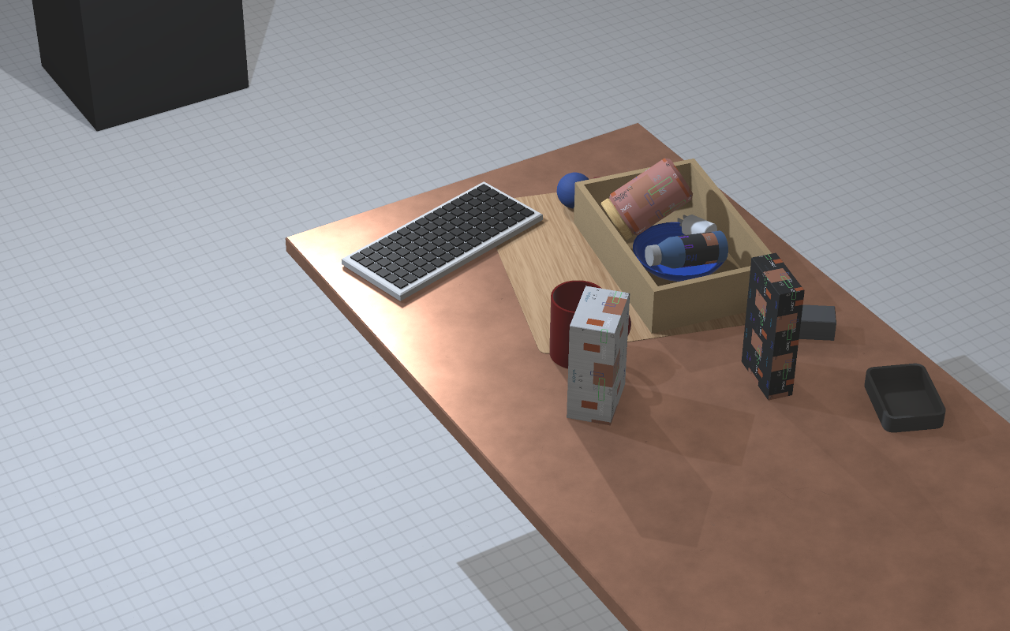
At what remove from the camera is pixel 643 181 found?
309.1 cm

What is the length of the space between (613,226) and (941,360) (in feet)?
4.156

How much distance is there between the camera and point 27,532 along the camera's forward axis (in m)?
3.688

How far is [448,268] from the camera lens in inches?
121.77

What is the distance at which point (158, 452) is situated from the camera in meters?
3.863

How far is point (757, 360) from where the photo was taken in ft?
9.441

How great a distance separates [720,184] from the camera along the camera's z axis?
15.091 feet

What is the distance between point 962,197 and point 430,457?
1.446 m

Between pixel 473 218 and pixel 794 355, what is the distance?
60.9 cm

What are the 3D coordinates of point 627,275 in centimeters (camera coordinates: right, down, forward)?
(18.0, -5.8, 303.2)

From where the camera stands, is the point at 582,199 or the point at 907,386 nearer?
the point at 907,386

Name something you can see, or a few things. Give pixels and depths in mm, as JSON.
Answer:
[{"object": "box", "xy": [597, 355], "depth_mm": 2758}]

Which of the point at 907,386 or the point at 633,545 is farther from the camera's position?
the point at 907,386

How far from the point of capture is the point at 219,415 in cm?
395.0

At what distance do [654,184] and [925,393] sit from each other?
1.691 ft

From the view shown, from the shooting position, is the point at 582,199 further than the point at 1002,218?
No

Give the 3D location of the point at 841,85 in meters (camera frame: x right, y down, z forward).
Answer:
(0.804, -0.550, 4.944)

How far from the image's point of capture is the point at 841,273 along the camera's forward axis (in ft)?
14.217
